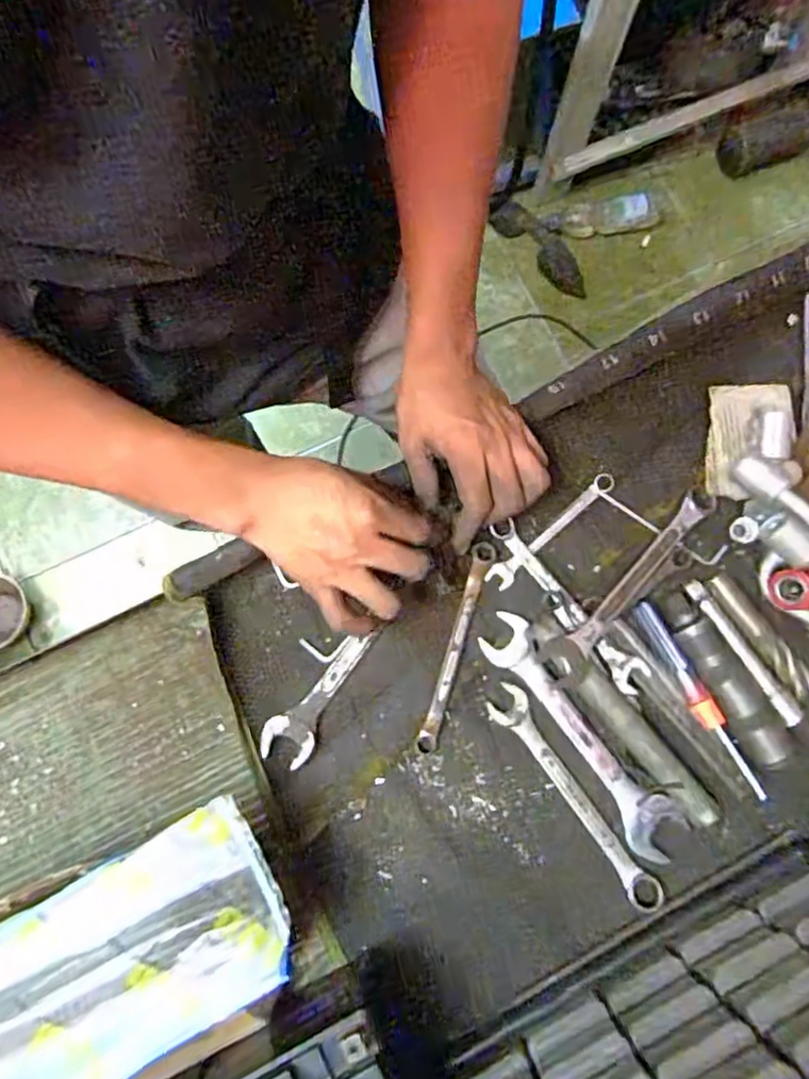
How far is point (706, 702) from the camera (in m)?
0.461
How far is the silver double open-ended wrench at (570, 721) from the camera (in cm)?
47.6
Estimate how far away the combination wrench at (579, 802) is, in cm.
47.0
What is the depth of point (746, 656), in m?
0.479
